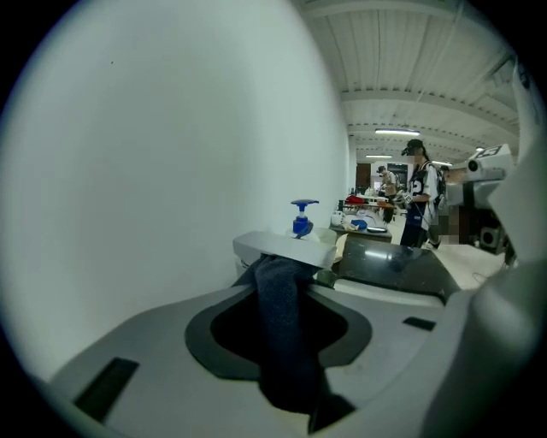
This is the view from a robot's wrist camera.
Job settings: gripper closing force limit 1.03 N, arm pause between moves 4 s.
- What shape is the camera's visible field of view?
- It is roughly round, with the corners of the frame cut off in black.
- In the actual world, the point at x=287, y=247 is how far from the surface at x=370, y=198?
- approximately 3.762 metres
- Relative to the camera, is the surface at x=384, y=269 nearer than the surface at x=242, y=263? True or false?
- false
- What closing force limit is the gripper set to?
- 1.03 N
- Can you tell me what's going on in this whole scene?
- A fisheye camera looks past a grey mount or gripper and a dark piece of fabric toward a work area with a pump bottle and a shiny dark surface. A pale wall fills the left side, while people stand near cluttered tables in the background under ceiling lights.
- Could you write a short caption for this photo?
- A wide-angle wrist camera view of a bright indoor workspace beside a plain white wall.
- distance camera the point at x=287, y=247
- approximately 0.123 metres
